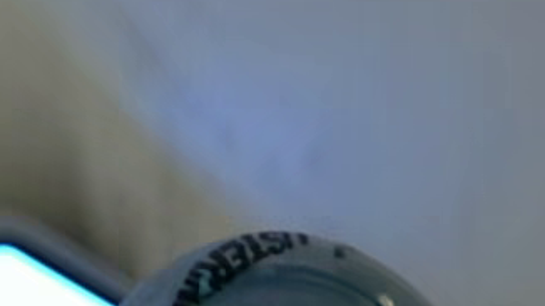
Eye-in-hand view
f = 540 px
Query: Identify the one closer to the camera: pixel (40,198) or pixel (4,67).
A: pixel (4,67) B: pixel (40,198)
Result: A
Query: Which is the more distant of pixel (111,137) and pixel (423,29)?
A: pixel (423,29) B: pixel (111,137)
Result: B
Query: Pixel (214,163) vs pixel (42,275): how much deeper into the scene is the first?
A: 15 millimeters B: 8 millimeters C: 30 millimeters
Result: C
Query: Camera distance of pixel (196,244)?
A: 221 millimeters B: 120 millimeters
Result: A
